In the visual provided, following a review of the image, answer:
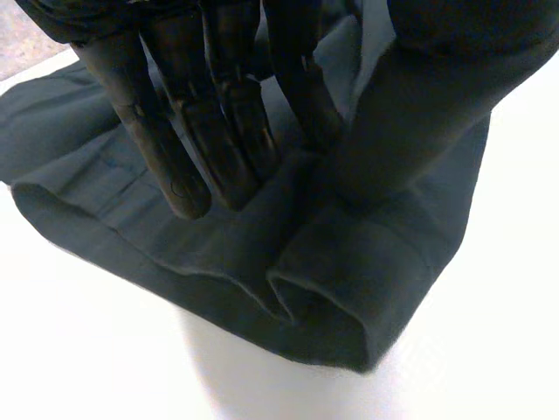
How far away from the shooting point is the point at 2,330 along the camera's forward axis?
0.200 metres
